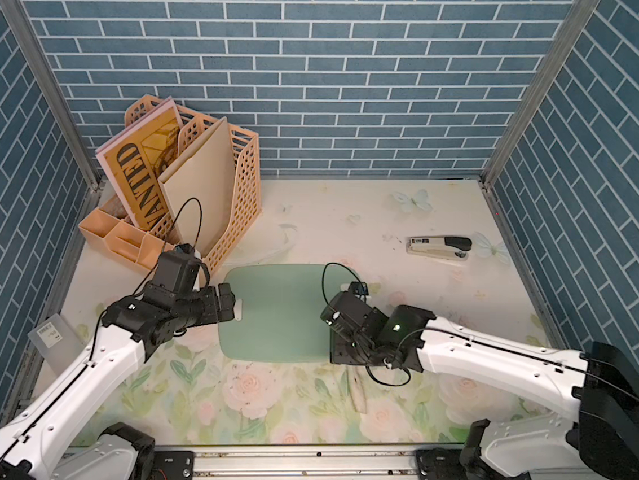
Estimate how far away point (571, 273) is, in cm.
93.9
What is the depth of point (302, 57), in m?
0.974
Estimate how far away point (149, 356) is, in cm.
56.9
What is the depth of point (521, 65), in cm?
100.6
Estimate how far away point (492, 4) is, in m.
0.889
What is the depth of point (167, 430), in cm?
80.4
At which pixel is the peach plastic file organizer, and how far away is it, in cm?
(146, 104), 104.8 cm
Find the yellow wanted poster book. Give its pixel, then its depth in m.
(133, 158), 0.924 m
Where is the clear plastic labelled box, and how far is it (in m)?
(48, 339), 0.886 m
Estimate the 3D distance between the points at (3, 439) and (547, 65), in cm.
121.8
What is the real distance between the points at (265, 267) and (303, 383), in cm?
29.6
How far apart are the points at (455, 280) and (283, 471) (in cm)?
59.0
